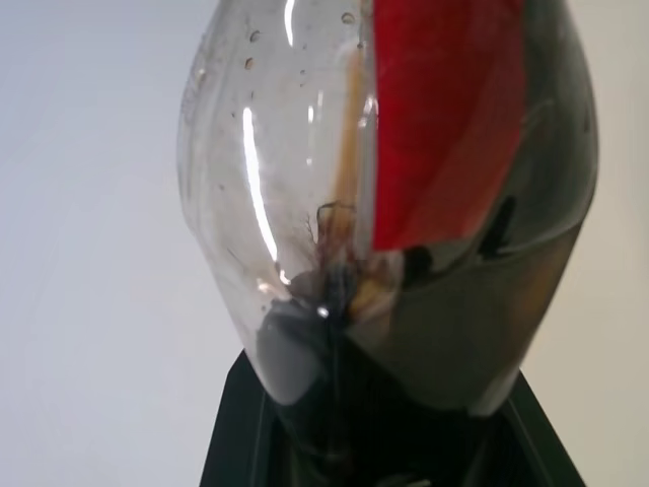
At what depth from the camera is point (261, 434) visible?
0.060m

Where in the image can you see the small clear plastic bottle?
(406, 203)

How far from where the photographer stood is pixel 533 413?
0.070 meters

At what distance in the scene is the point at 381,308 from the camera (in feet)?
0.283

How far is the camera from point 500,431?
0.225 feet
